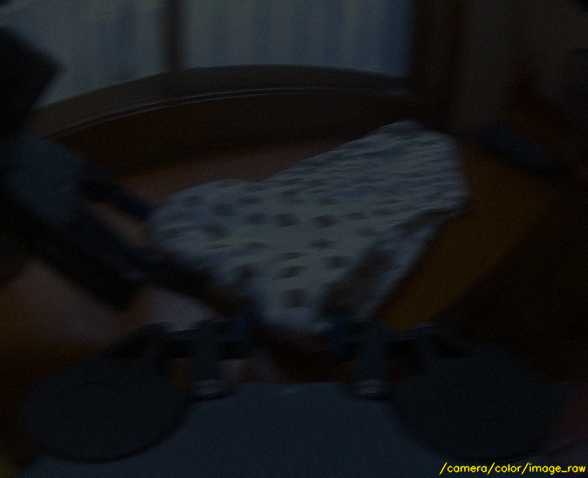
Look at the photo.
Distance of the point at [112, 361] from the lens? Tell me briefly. About 0.059 meters from the camera.
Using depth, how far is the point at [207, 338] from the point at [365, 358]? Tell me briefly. 0.049 meters
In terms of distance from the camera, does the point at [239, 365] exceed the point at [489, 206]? no
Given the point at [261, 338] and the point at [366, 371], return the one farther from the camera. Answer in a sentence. My answer is the point at [261, 338].
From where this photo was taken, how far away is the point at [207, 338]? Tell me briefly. Maybe 0.081 meters.
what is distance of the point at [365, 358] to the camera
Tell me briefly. 0.071 meters or so.
